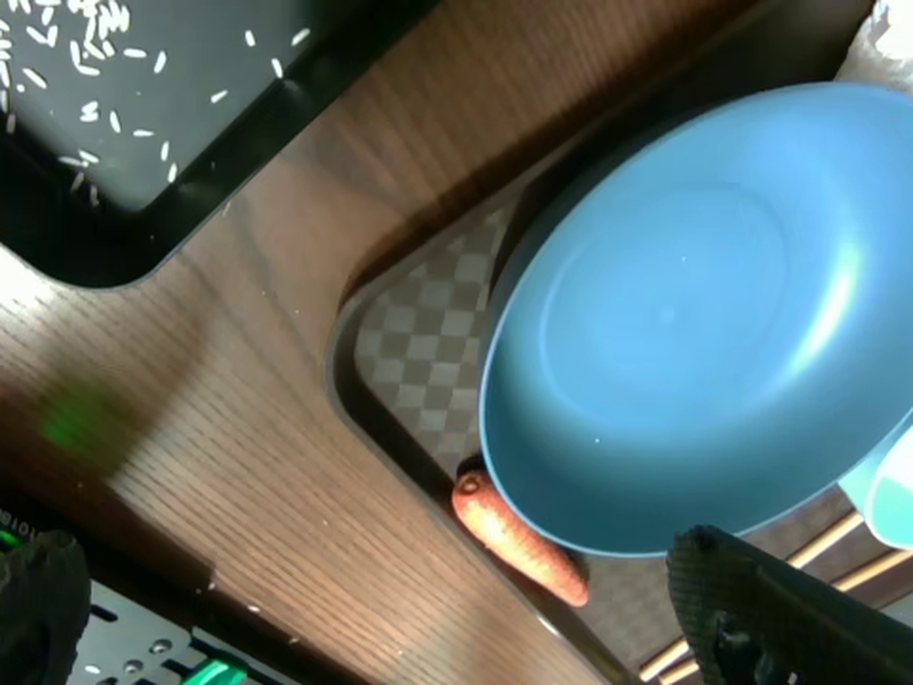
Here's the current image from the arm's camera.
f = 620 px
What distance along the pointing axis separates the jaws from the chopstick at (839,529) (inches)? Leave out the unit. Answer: 8.6
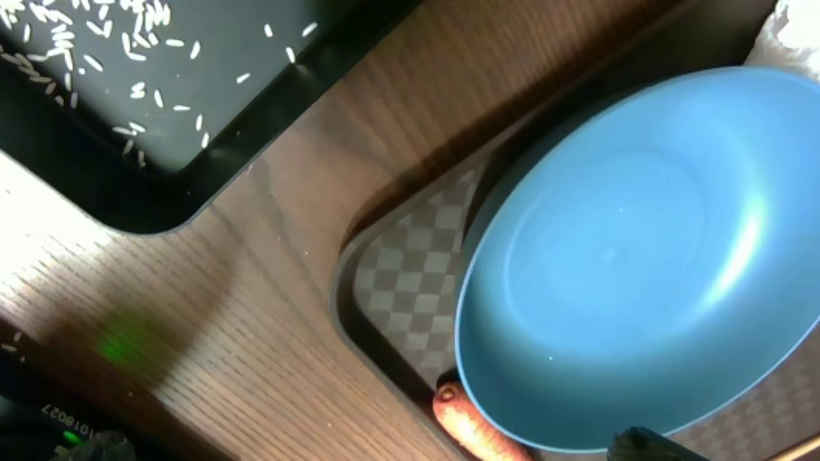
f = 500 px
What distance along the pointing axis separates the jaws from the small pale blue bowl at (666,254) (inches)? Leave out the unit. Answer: 7.1
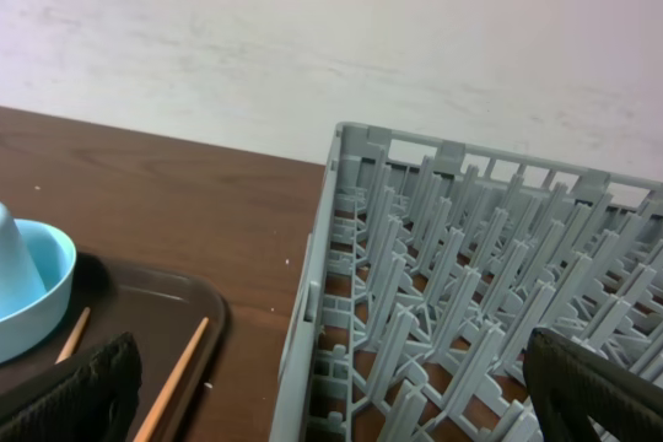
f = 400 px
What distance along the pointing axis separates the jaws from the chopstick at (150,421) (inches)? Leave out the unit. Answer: 3.5
